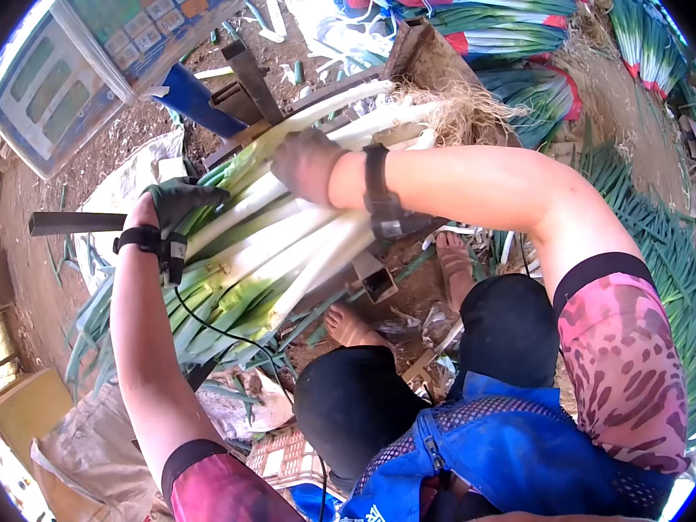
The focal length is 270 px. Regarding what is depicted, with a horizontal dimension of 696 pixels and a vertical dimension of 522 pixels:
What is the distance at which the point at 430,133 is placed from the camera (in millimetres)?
345

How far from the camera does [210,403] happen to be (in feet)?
2.61

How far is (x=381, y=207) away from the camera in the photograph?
262 millimetres

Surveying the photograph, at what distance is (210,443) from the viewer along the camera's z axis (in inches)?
5.95

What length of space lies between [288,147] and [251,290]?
19.6 centimetres

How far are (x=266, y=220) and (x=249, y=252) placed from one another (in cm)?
5.8

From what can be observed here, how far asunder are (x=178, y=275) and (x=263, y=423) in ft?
2.33

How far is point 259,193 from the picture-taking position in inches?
14.71

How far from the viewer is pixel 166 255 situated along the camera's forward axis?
0.912 feet

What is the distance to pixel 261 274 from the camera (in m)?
0.35

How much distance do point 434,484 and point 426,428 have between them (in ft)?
0.24

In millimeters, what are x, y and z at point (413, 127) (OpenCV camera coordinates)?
(109, -222, 398)

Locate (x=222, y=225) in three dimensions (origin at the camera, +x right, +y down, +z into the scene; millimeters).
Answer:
(-177, -50, 346)

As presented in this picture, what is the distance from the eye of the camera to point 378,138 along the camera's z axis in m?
0.40

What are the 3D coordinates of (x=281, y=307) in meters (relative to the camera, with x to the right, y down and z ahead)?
(-0.089, 0.062, 0.347)

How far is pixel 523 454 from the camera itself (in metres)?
0.12
